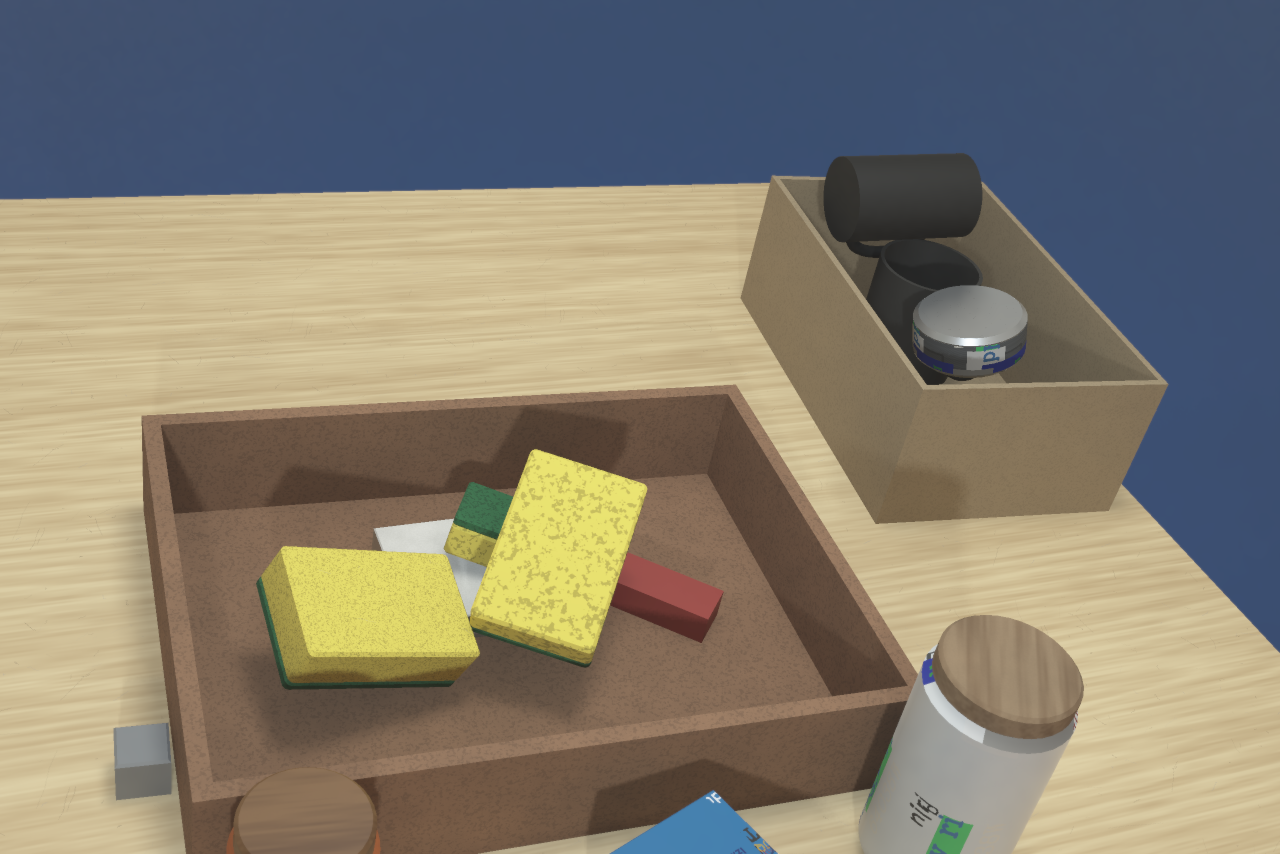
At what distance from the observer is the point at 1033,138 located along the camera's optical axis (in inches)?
163.94

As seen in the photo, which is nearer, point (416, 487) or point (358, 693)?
point (358, 693)

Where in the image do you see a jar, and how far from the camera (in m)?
(974, 742), 0.743 m

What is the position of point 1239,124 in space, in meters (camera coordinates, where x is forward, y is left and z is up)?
(4.541, -1.815, 0.916)

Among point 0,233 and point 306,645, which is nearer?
point 306,645

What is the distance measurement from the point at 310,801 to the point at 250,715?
6.86 inches

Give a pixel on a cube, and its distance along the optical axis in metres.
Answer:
(142, 761), 0.769 metres

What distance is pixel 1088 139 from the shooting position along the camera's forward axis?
423.0 centimetres

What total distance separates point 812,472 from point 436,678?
37.7 centimetres

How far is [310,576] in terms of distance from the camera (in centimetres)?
81.7

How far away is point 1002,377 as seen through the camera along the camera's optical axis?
1273mm

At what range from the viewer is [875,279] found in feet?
3.988

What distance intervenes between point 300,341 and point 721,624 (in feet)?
1.323

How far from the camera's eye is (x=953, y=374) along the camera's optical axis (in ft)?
3.678

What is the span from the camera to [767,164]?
3.724 m

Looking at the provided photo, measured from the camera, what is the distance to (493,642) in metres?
0.916

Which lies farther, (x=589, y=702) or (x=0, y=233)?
(x=0, y=233)

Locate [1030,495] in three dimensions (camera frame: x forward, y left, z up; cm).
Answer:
(111.3, -29.0, -5.1)

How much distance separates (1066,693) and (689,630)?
26.7cm
